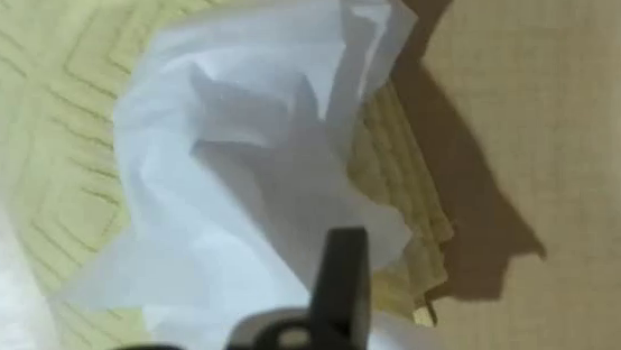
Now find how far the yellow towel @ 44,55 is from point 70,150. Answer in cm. Somewhere around 3.9 cm.
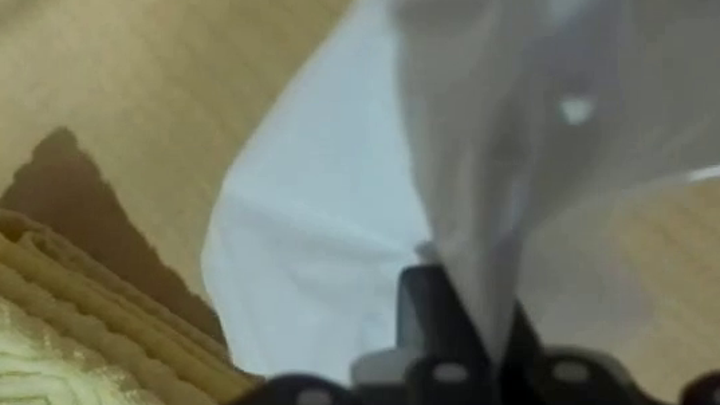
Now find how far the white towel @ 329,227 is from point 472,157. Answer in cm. Somewhere around 3.9 cm.
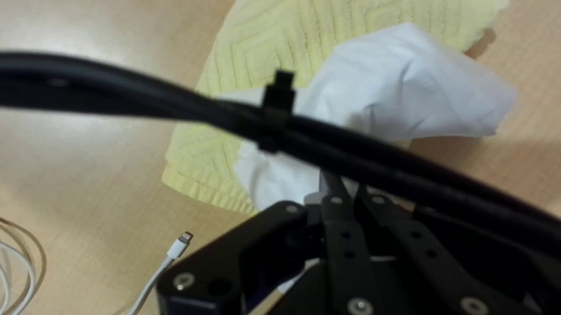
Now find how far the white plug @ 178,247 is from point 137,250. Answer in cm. Somewhere around 3.3 cm.
